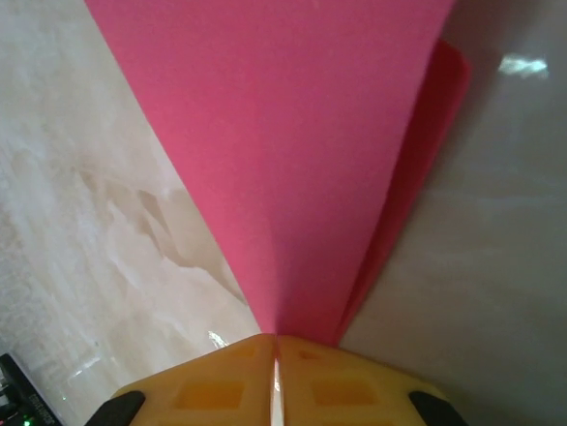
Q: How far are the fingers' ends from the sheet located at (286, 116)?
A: 0.058 metres
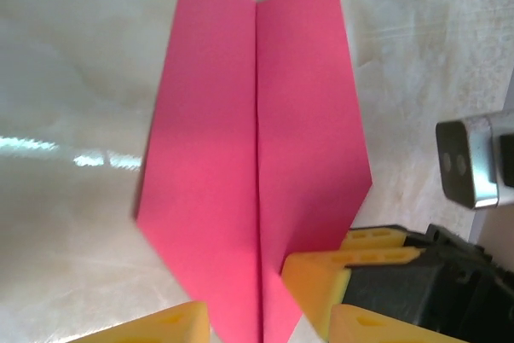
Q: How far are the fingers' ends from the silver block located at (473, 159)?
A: 0.092 metres
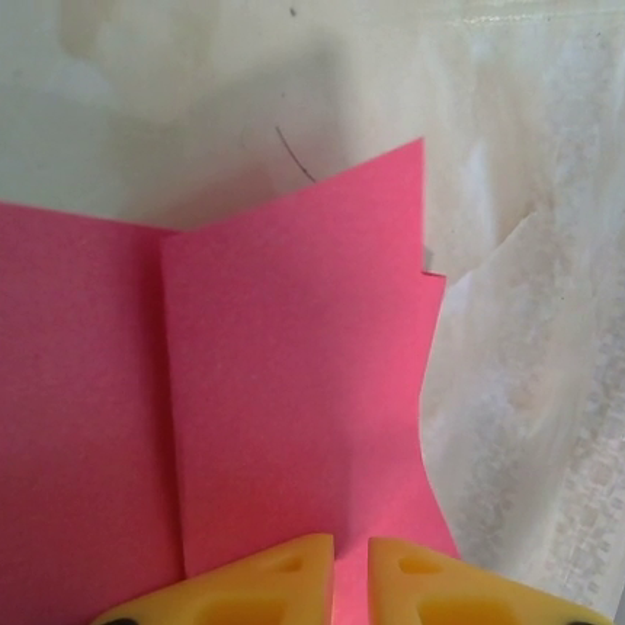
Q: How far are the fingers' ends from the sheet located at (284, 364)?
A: 0.037 metres
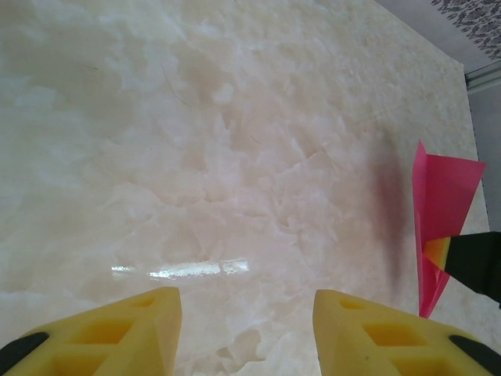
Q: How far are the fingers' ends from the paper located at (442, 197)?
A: 0.306 metres
